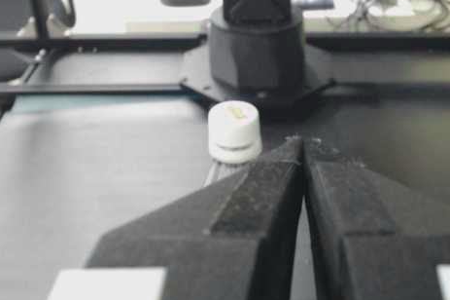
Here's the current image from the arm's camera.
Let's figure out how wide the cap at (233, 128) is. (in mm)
31 mm
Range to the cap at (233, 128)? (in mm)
374 mm
